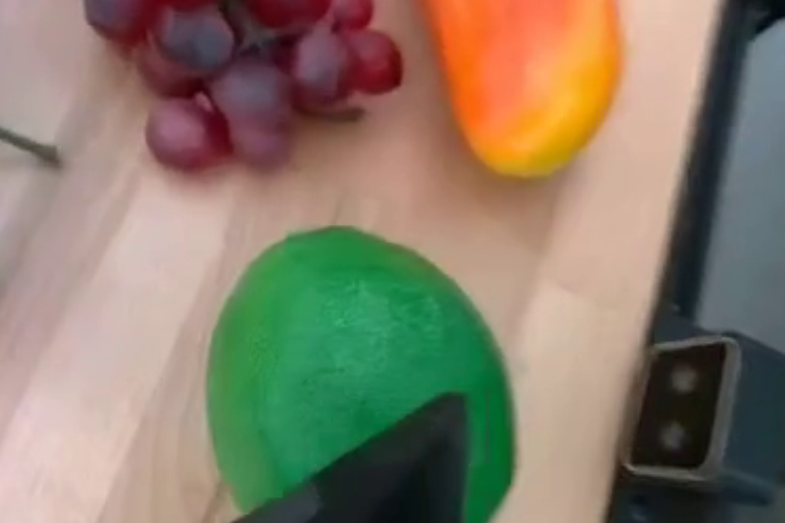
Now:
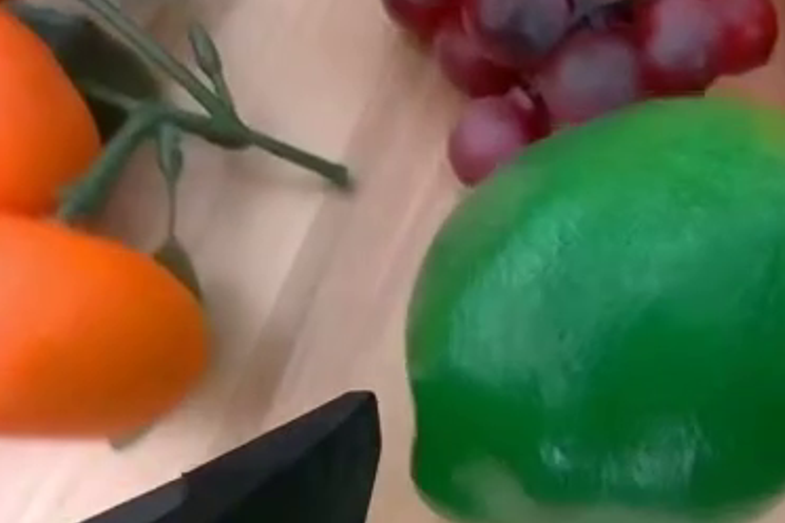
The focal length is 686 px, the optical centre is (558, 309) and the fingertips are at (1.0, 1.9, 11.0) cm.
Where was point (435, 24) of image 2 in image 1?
[134, 39]
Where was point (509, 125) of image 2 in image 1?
[195, 122]
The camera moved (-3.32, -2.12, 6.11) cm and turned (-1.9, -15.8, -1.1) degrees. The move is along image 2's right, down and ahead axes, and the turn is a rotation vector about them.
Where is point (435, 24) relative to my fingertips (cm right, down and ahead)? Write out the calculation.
Match in image 1: (134, 39)
Lens distortion: too large to triangulate
Estimated depth ≈ 13.7 cm
Right of the camera = (x − centre x) × depth / focal length = (435 − 558) × 13.7 / 686 = -2.5 cm
Down from the camera = (y − centre y) × depth / focal length = (24 − 309) × 13.7 / 686 = -5.7 cm
Offset = (right, down, depth) − fingertips = (-2.5, -5.7, 13.7) − (1.0, 1.9, 11.0) = (-3.5, -7.6, 2.7) cm
Is that point where the fingertips would close? no
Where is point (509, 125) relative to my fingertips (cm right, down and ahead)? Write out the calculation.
Match in image 1: (195, 122)
Lens distortion: small
With the camera's turn undone = (195, 122) rotated by (1.9, 15.8, 1.1) degrees = (412, 112)
Shift in x = 412 − 509 = -97 px
Pixels from centre = 412 − 558 = -146 px
Depth = (focal length × move right − pixels from centre × move ahead) / shift = (686 × (-3.32) − (-146) × 6.11) / (-97) = (-2277.52 − (-892.06)) / (-97) = -1385.46 / (-97) = 14.3 cm
Right of the camera = (x − centre x) × depth / focal length = (509 − 558) × 14.3 / 686 = -1.0 cm
Down from the camera = (y − centre y) × depth / focal length = (125 − 309) × 14.3 / 686 = -3.8 cm
Offset = (right, down, depth) − fingertips = (-1.0, -3.8, 14.3) − (1.0, 1.9, 11.0) = (-2.0, -5.7, 3.3) cm
Is that point where the fingertips would close? no
